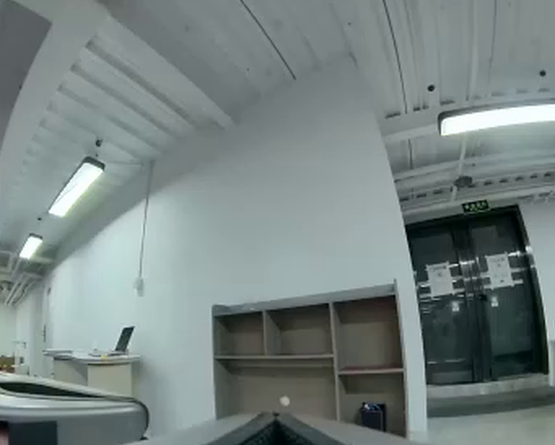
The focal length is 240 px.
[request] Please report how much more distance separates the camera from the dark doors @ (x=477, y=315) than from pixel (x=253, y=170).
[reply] 108 centimeters
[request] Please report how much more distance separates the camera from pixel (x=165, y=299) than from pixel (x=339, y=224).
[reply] 42 centimeters
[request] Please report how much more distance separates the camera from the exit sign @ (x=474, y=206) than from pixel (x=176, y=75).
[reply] 108 centimeters
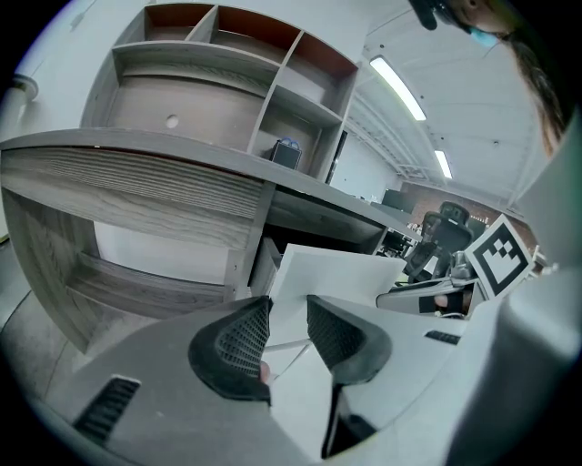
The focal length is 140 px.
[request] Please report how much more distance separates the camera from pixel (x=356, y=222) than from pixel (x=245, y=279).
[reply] 3 centimeters
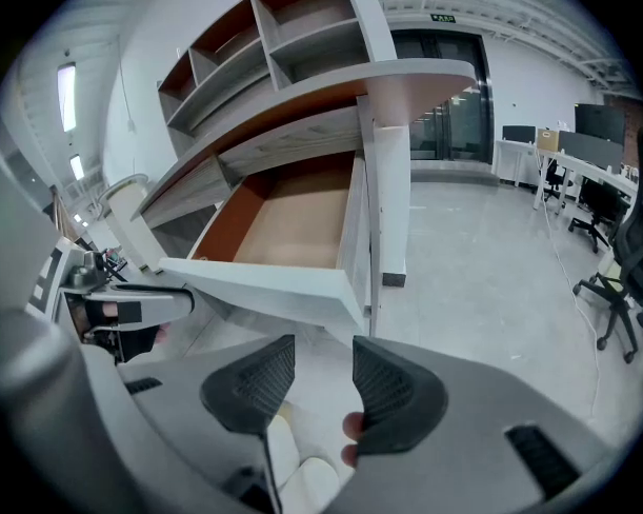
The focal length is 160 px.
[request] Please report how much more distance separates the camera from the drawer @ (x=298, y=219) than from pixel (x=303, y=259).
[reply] 4 centimeters
